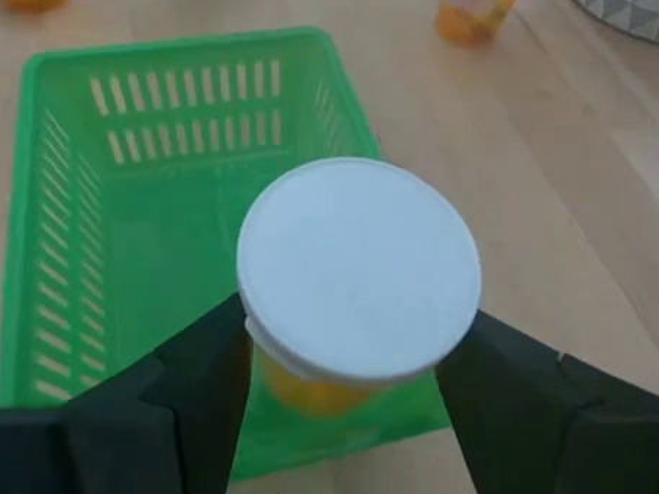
Question: Report the depth value at the green basket at x=70, y=200. I need it in cm. Just the number.
Answer: 15.9

Question: Need the camera-distance difference: point x=118, y=15 minus the white-capped pill bottle at x=357, y=278. I need it in cm. Just the number.
Answer: 17.9

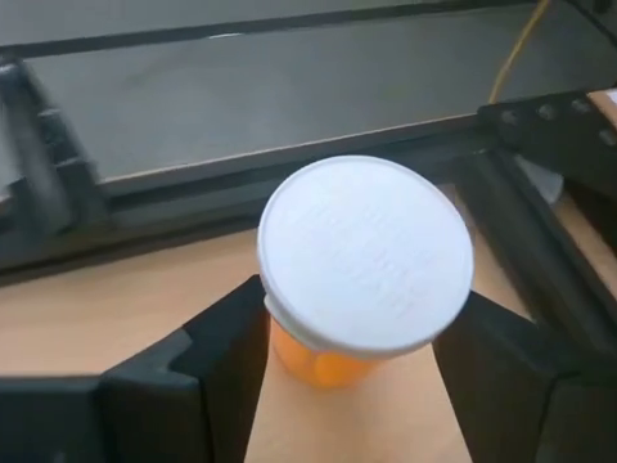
Question: Report the depth value at point x=546, y=130. I need it in cm. Just the number.
Answer: 17.6

Question: Need the camera-distance difference: point x=580, y=35 minus the pill bottle at x=363, y=270. I need it in cm. Just the number.
Answer: 181.9

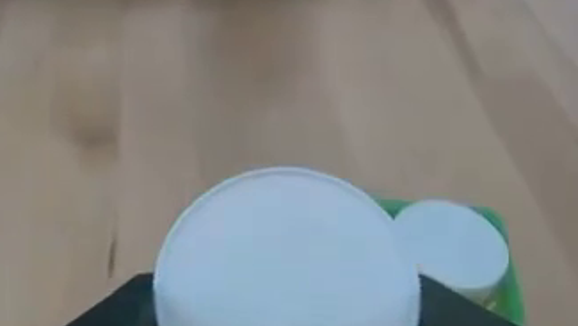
Question: Report the depth value at point x=0, y=45. I need it in cm. Just the number.
Answer: 41.2

